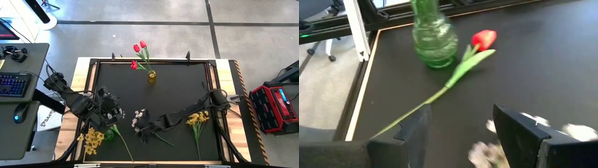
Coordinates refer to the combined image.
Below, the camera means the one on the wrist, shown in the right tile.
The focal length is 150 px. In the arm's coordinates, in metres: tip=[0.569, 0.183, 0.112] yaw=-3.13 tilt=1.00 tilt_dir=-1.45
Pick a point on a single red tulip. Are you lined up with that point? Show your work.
Single red tulip: pixel (483, 39)
Where the gripper would land if lowered straight down: (473, 147)
Offset right in the image ≈ 0.032 m
Offset up in the image ≈ 0.175 m
Image right, in the arm's axes = (cos(yaw), sin(yaw)) = (cos(-3.13), sin(-3.13)) = (-1.000, -0.012)
Image up, in the arm's axes = (-sin(yaw), cos(yaw)) = (0.012, -1.000)
Move = offset right × image right + offset up × image up = 0.032 × (-1.000, -0.012) + 0.175 × (0.012, -1.000) = (-0.030, -0.175) m
Target = tip + move = (0.569, 0.183) + (-0.030, -0.175) = (0.539, 0.008) m
Distance to move = √((-0.030)² + (-0.175)²) = 0.178 m
Lined up (within 0.02 m)? 0.178 ≥ 0.02, so no
